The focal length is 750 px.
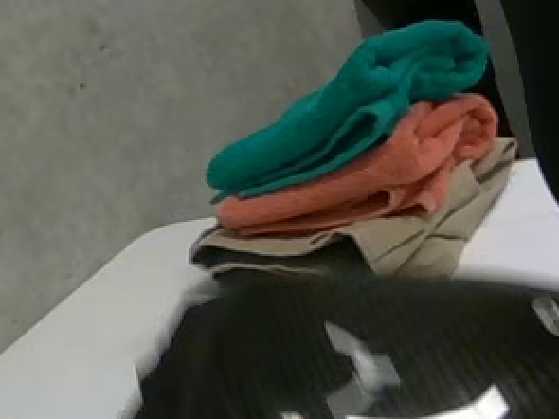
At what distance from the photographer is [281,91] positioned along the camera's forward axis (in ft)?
4.48

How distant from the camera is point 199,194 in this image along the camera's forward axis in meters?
1.10

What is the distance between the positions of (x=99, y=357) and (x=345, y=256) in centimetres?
24.1

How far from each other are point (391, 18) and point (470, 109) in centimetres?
126.7

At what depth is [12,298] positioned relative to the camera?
0.78m

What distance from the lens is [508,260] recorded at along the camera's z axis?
1.900 feet

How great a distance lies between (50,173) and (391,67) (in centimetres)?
45.9

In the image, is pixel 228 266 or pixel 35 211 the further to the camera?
pixel 35 211

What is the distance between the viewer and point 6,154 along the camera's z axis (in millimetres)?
801

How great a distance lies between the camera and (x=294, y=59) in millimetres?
1428

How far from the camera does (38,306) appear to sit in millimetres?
817

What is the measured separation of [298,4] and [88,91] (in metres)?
0.68

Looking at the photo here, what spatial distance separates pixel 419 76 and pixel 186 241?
379mm

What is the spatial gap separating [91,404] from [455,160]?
0.36 meters

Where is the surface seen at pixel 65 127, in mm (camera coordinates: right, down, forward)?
(-262, -99, 884)

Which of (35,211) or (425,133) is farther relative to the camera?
(35,211)

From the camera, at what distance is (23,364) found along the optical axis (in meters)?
0.72

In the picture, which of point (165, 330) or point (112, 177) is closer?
point (165, 330)

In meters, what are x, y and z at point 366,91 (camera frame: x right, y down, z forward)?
(0.063, -0.086, 0.549)

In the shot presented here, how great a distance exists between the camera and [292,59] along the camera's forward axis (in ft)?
4.66

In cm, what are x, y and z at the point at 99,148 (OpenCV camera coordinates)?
(-23.0, -7.7, 93.1)
